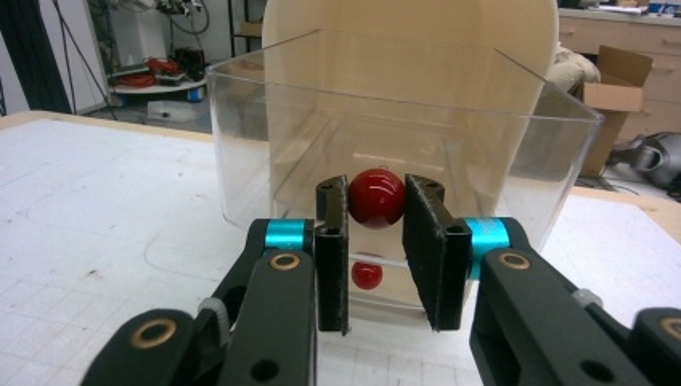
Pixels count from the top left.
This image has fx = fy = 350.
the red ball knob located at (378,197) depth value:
10.8 cm
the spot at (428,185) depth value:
10.4 cm
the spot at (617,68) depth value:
184.9 cm
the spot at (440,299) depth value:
8.2 cm
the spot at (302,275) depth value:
6.5 cm
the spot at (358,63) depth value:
27.9 cm
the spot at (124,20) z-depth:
223.3 cm
